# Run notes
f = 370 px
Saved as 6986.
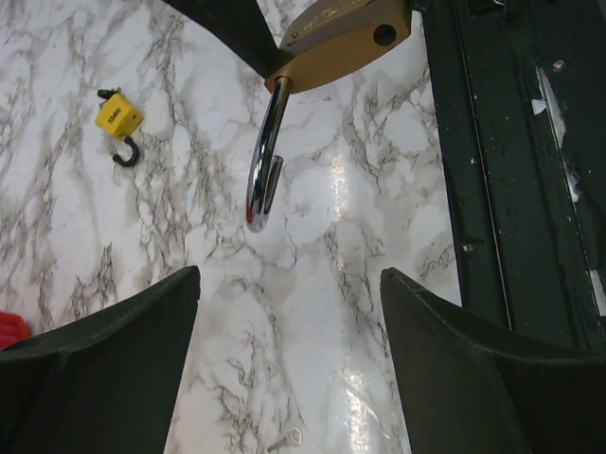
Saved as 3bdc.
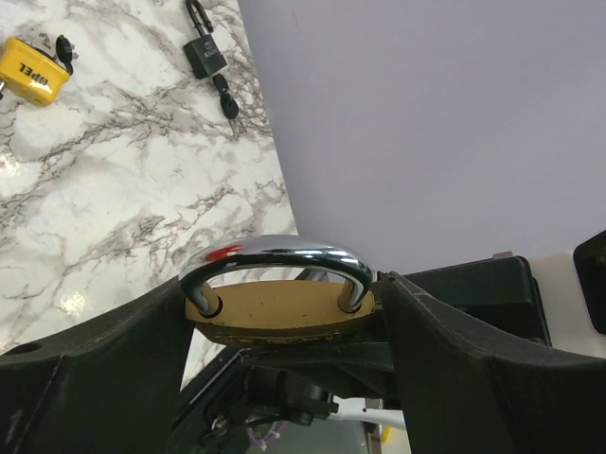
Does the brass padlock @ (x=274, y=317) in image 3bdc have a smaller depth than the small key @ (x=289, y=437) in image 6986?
yep
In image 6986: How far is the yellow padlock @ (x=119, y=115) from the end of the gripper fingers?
40.8 cm
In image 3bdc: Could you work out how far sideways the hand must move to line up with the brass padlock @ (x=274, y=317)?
left by 0.5 cm
